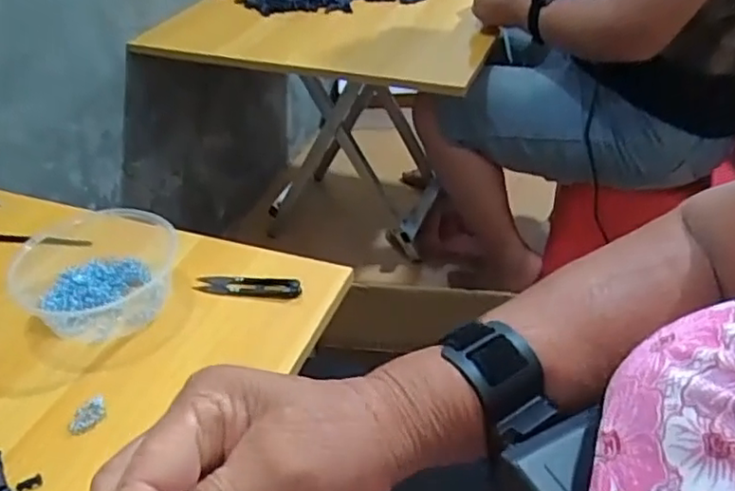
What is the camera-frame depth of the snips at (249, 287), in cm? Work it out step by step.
Edge pixels: (197, 283), (302, 290)
Physical size across the view ≈ 9.8 cm
Size in the image = sqrt((302 - 197)^2 + (290 - 283)^2) = 105 px
Focal length ≈ 650 px
Distance = focal length * physical size / size in the image = 650 * 9.8 / 105 = 60.7 cm
